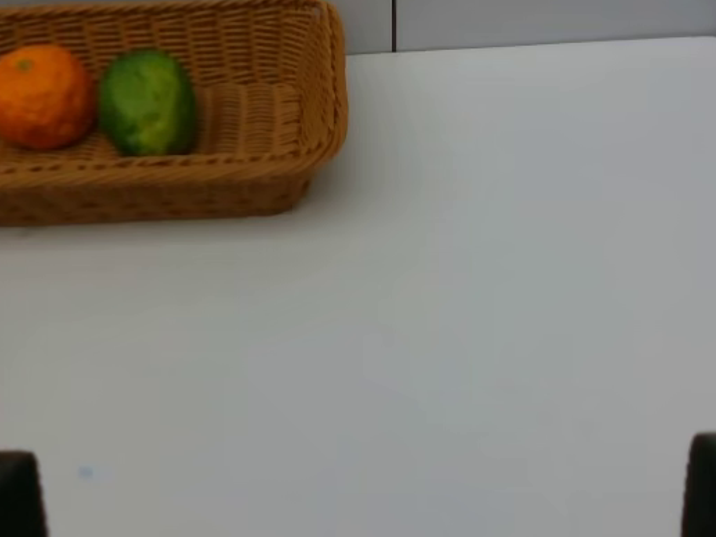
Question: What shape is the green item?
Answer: It is a rounded, slightly oval shape.

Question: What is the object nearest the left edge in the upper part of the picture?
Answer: An orange citrus-like fruit

Question: Work out whether the point at <287, 486> or the point at <497, 267> is the more distant one. Tell me briefly.
Answer: The point at <497, 267>.

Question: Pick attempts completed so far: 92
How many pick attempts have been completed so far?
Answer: So far, 92 pick attempts have been completed.

Question: If I'm looking through this camera, how far away is the tan basket near <321, 72>? Tell me briefly.
Answer: About 55.5cm.

Question: What's the straight distance from the point at <497, 267> over to the tan basket near <321, 72>? Tell me briefly.
Answer: Close to 17.9cm.

Question: Could you check if the point at <629, 306> is closer to the camera than 35cm?
Answer: No

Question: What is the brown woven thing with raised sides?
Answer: It is a wicker-style basket.

